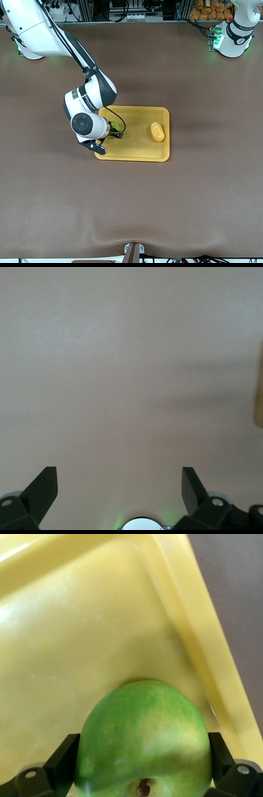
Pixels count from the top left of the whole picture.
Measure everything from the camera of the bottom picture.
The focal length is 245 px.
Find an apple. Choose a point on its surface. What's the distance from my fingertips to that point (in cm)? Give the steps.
Where the fingertips would meet: pixel (144, 740), depth ≈ 16.4 cm
Apple: pixel (142, 744), depth ≈ 11.9 cm
Forward = object depth - fingertip depth = 11.9 - 16.4 = -4.5 cm
Right of the fingertips ≈ 0.2 cm
Down from the fingertips ≈ -1.4 cm
Total distance = sqrt(forward^2 + right^2 + down^2) = sqrt((-4.5)^2 + 0.2^2 + (-1.4)^2) = 4.7 cm
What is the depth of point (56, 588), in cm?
14.4
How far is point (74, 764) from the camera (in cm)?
13.7
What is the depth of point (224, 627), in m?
0.16
